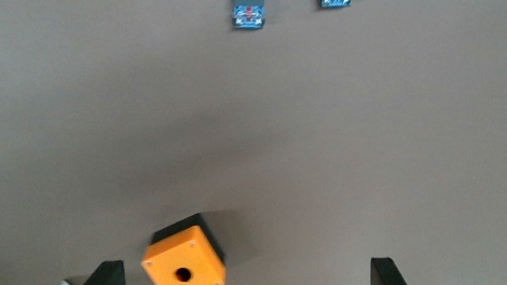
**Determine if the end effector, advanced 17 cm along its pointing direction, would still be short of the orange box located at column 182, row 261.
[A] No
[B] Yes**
[B] Yes

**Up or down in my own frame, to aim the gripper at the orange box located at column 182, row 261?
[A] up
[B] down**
[B] down

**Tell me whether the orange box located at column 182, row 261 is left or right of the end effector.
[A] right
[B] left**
[B] left

